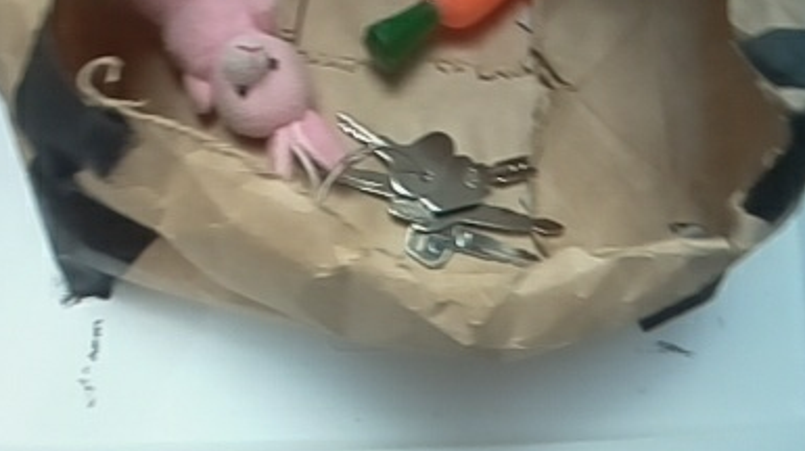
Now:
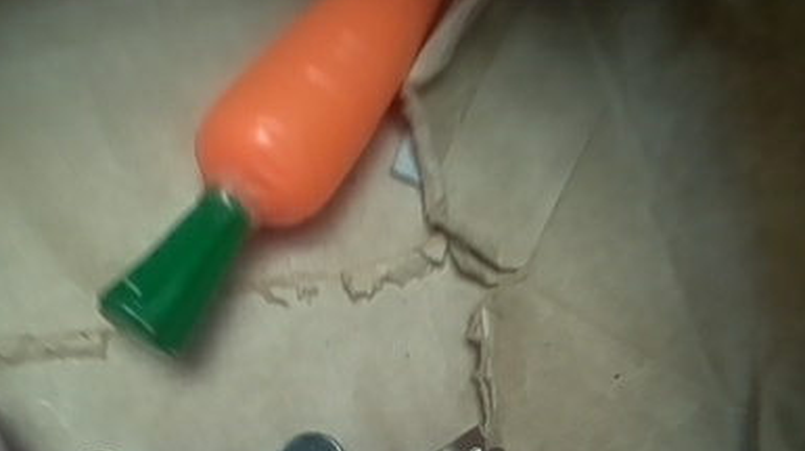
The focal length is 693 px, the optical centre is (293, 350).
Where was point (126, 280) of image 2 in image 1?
[381, 22]
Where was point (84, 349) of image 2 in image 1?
[345, 66]
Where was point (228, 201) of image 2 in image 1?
[430, 2]
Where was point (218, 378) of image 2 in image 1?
[403, 99]
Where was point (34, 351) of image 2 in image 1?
[323, 61]
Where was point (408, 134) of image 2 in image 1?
[530, 3]
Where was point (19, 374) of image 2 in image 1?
[315, 68]
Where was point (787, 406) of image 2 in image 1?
[703, 188]
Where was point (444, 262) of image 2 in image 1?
[533, 71]
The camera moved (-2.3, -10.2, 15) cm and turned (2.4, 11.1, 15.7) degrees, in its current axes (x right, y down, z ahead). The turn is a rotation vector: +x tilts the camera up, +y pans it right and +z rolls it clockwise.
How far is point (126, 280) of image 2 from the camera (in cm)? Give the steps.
Match in image 1: (381, 22)
Lens distortion: small
With the camera's turn undone = (381, 22) rotated by (-2.4, -11.1, -15.7) degrees = (160, 61)
Shift in y = 61 - 280 = -219 px
Pixels from centre = 61 - 350 = -289 px
Depth = (focal length * move down - pixels from centre * move ahead) / shift = (693 * (-10.2) - (-289) * 15) / (-219) = (-7068.6 - (-4335)) / (-219) = -2733.6 / (-219) = 12.5 cm
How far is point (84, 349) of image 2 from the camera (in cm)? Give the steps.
Match in image 1: (345, 66)
Lens distortion: small
With the camera's turn undone = (345, 66) rotated by (-2.4, -11.1, -15.7) degrees = (137, 110)
Shift in y = 110 - 349 = -239 px
Pixels from centre = 110 - 350 = -240 px
Depth = (focal length * move down - pixels from centre * move ahead) / shift = (693 * (-10.2) - (-240) * 15) / (-239) = (-7068.6 - (-3600)) / (-239) = -3468.6 / (-239) = 14.5 cm
